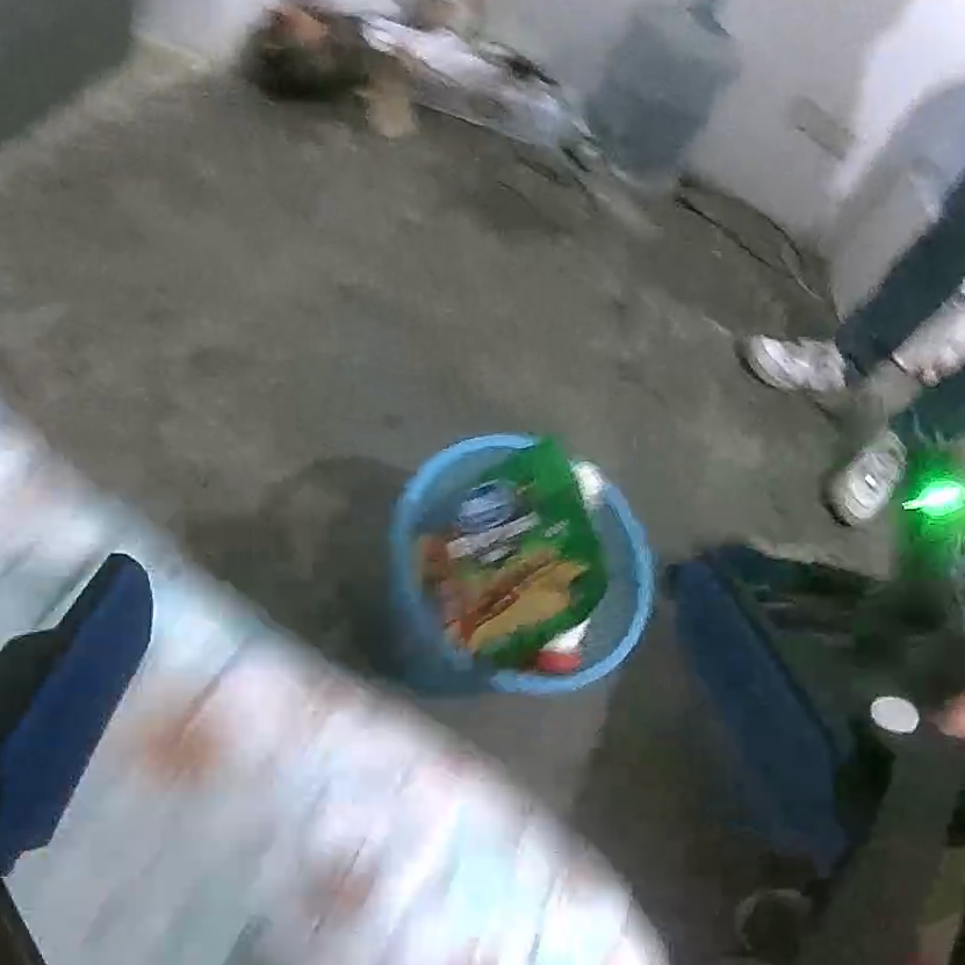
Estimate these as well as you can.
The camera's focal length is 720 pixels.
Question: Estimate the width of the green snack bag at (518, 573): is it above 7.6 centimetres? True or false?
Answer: True.

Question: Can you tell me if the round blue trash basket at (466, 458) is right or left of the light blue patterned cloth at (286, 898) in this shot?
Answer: right

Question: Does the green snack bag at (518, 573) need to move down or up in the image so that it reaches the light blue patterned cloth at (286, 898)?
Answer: down

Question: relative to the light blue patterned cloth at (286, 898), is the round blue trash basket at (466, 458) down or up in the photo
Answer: up

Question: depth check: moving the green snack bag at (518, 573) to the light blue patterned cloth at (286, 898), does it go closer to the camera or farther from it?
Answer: closer

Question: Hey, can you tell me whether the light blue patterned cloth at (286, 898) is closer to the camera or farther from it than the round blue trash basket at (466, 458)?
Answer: closer

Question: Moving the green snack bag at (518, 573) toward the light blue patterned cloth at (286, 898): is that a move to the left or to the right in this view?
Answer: left

